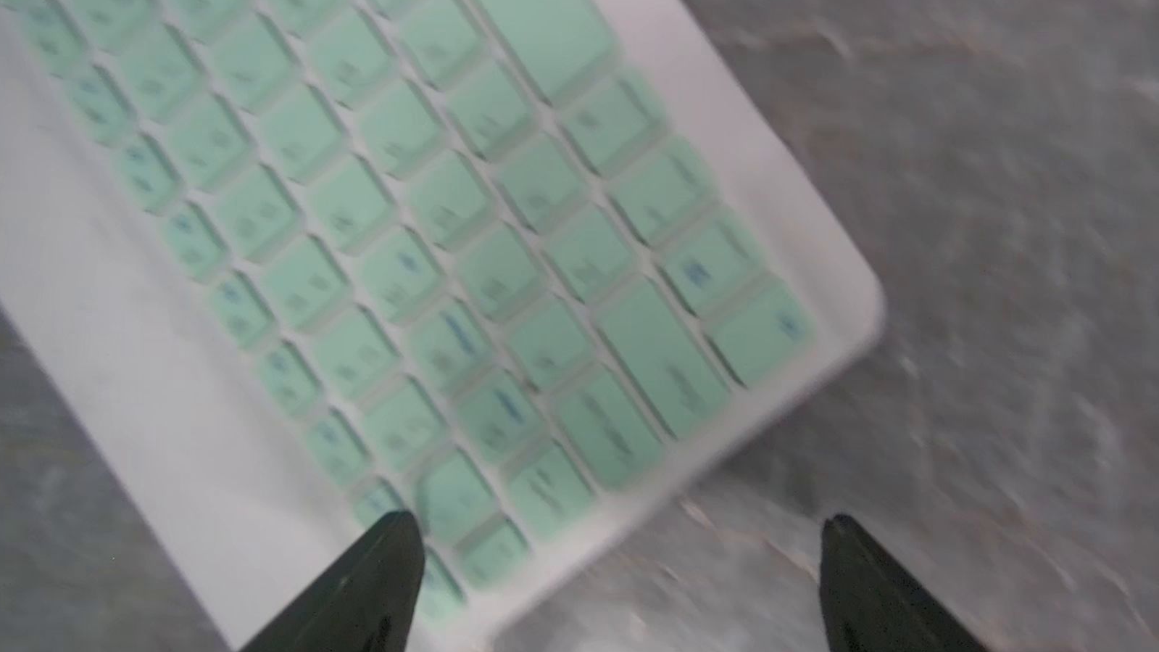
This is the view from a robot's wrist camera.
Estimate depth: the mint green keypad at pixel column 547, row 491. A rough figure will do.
Depth: 4 inches.
